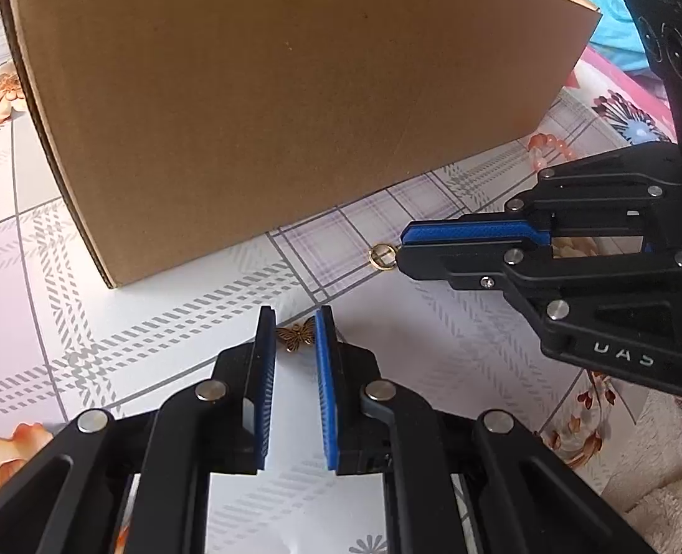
I want the one farther from the camera, the small gold butterfly charm at (x=297, y=335) or the cardboard box at (x=294, y=90).
=> small gold butterfly charm
What distance is there between the surface at (x=142, y=234) and the small gold butterfly charm at (x=297, y=335) (centimetres)? Digits only.
=> 6.3
Give the depth of the surface at (x=103, y=496) relative to the camera. Answer in centimetres. Digits only.
=> 5.4
What's the range from the camera to the surface at (x=39, y=212) (centimetres)? Digits only.
=> 12.8
